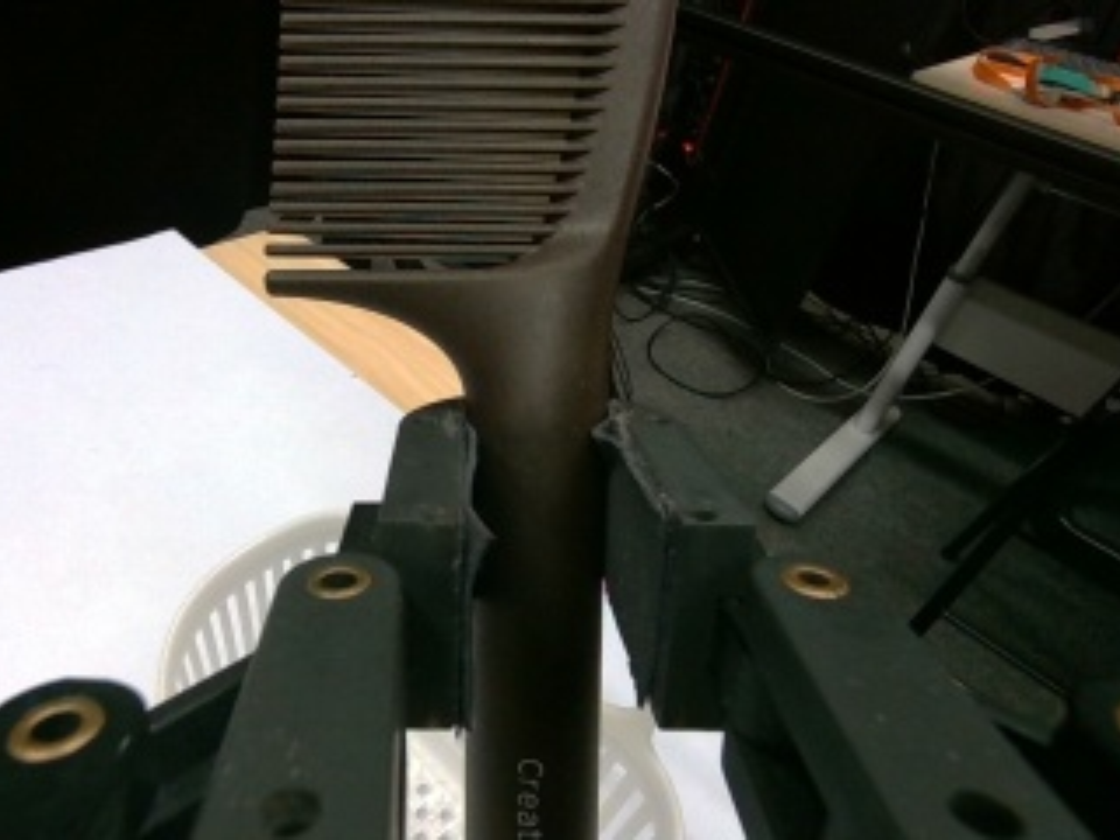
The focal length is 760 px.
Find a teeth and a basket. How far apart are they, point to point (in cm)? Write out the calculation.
Teeth: at (439, 117), depth ≈ 8.1 cm
Basket: at (222, 617), depth ≈ 21.9 cm
Difference across the image ≈ 11.3 cm
Depth difference = 21.9 − 8.1 = 13.8 cm
Total distance = √(difference across the image² + depth difference²) = √(11.3² + 13.8²) = 17.8 cm
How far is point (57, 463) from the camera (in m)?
0.355
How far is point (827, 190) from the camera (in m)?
1.424
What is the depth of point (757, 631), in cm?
6.5
